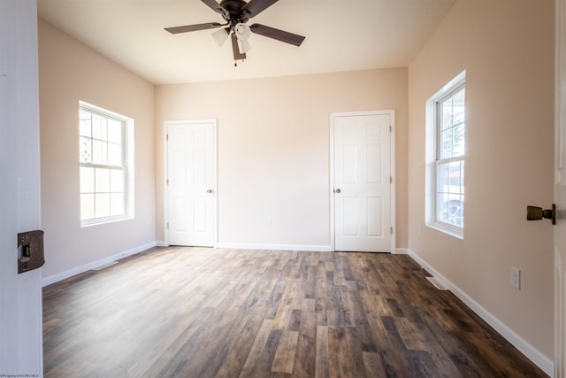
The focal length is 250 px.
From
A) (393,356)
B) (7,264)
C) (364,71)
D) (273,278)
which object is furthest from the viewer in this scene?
(364,71)

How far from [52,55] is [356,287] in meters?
4.07

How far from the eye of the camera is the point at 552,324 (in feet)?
4.43

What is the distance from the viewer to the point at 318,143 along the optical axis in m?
3.88

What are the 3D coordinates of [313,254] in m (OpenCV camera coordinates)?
(0.46, 0.99, 3.72)

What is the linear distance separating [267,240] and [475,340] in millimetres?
2812

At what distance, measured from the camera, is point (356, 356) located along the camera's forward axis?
59.7 inches

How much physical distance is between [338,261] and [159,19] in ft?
11.6

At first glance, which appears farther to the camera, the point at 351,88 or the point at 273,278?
the point at 351,88

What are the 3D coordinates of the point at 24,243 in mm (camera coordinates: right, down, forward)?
(-501, 104, 477)

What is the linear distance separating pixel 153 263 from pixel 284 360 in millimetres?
2546

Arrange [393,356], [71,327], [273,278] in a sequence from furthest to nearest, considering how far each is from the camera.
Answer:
[273,278], [71,327], [393,356]

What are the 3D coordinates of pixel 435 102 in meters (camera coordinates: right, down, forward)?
(1.86, -1.05, 2.99)

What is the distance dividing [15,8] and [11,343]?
2.05 feet

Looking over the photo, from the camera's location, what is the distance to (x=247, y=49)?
2.52 metres

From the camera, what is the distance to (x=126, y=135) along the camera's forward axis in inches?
150

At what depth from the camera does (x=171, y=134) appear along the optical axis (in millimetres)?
4238

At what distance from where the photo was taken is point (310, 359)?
58.5 inches

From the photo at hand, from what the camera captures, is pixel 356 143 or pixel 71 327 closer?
pixel 71 327

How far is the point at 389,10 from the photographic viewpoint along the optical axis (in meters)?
2.45

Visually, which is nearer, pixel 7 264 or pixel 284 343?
pixel 7 264

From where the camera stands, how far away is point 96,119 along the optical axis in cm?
332

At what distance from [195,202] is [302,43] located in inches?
114
